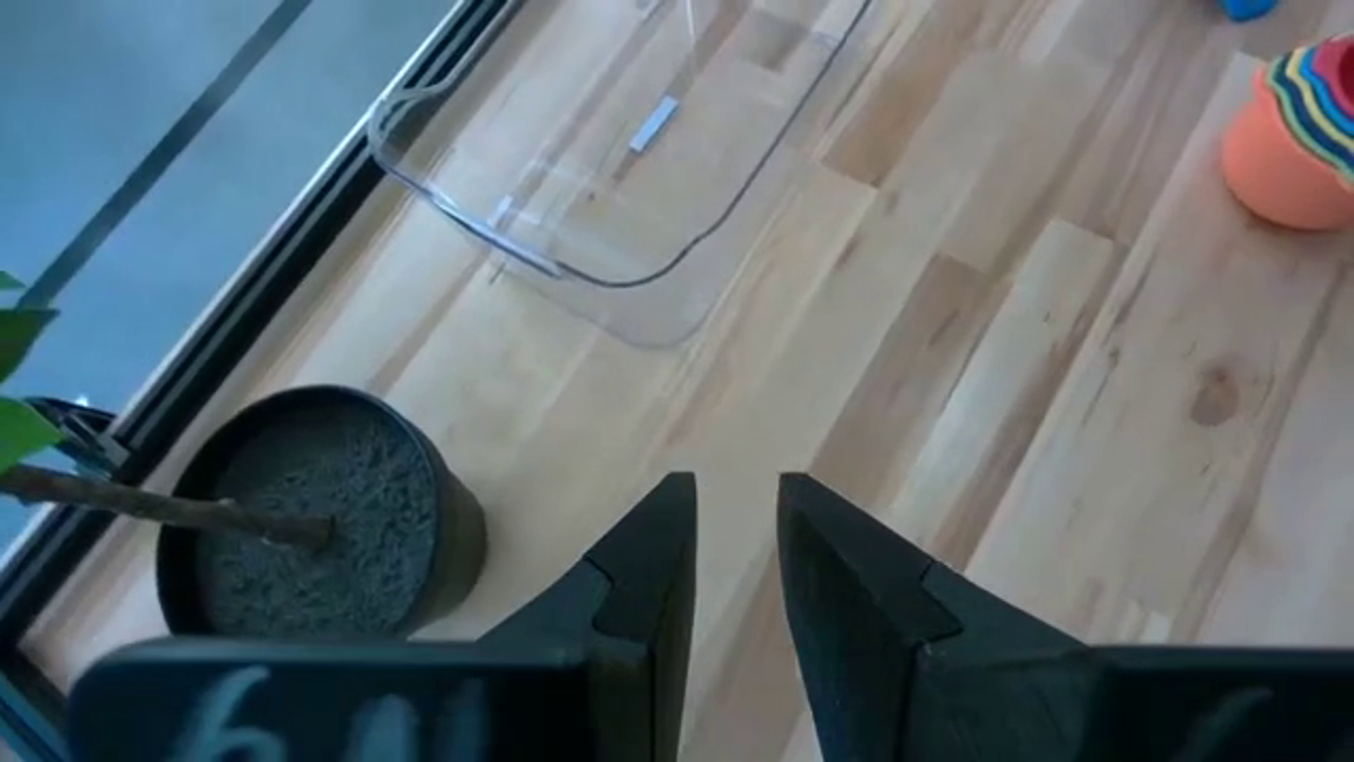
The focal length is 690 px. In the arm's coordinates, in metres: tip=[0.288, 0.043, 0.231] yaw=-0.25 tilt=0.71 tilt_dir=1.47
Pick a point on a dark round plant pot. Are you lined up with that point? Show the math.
Dark round plant pot: pixel (297, 519)
Spot straight below the gripper: (765, 593)
Gap right in the picture ≈ -0.181 m
Gap up in the picture ≈ 0.023 m
Picture right, in the arm's axes = (cos(yaw), sin(yaw)) = (cos(-0.25), sin(-0.25)) = (0.969, -0.247)
Picture up, in the arm's axes = (-sin(yaw), cos(yaw)) = (0.247, 0.969)
Move = gap right × picture right + gap up × picture up = -0.181 × (0.969, -0.247) + 0.023 × (0.247, 0.969) = (-0.170, 0.067) m
Target = tip + move = (0.288, 0.043) + (-0.170, 0.067) = (0.118, 0.110) m
Distance to move = √((-0.170)² + 0.067²) = 0.183 m
Lined up (within 0.02 m)? 0.183 ≥ 0.02, so no
